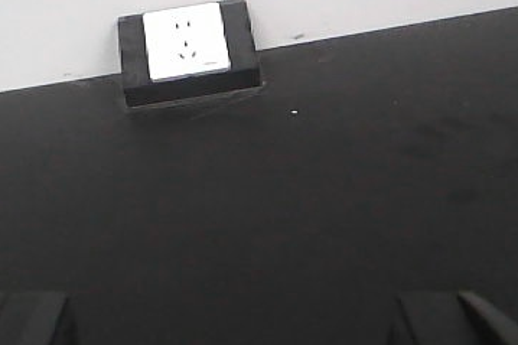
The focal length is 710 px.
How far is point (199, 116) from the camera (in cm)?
72.5
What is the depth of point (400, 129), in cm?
65.8
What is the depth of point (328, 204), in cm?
58.3
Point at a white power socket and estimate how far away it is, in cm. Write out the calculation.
Pixel: (185, 39)
Edges: (146, 47), (224, 35)
Apparent span = √((224 − 146)² + (47 − 35)²) = 79 px
True span ≈ 8.5 cm
Depth = focal length × true span ÷ apparent span = 710 × 8.5 ÷ 79 = 76.4 cm
